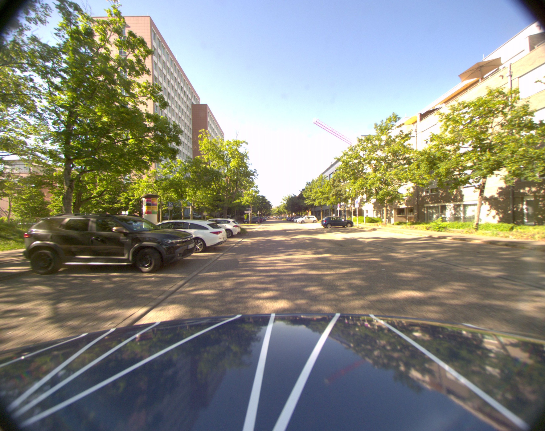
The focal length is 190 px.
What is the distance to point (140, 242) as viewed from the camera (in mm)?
5175

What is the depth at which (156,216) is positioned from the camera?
20.5 metres

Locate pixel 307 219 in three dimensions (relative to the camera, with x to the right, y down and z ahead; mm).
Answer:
(7424, 386, 42184)

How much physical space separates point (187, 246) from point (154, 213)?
683 inches

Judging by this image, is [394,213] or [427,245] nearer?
[427,245]

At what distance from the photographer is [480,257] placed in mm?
7024

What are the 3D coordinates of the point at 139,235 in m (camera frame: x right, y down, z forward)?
(-3.98, 0.53, 5.70)

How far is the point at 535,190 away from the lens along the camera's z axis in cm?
1287

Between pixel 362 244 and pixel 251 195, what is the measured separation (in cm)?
3187

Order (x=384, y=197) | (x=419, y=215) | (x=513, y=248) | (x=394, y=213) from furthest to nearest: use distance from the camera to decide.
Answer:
(x=394, y=213)
(x=419, y=215)
(x=384, y=197)
(x=513, y=248)

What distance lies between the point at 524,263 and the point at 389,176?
42.6 feet

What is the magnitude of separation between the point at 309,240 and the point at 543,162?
1169cm

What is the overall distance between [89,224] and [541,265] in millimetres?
13074

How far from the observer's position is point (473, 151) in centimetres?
1172

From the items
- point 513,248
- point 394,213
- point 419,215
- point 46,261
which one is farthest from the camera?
point 394,213

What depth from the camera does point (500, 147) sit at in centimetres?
1031

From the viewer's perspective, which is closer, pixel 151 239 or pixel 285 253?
pixel 151 239

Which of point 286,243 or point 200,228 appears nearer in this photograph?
point 200,228

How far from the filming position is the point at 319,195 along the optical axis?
3758cm

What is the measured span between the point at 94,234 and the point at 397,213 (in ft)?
115

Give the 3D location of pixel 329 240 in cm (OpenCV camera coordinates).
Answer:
(368, 152, 1264)

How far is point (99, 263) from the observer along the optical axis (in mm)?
5116

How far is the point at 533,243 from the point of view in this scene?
27.7 feet
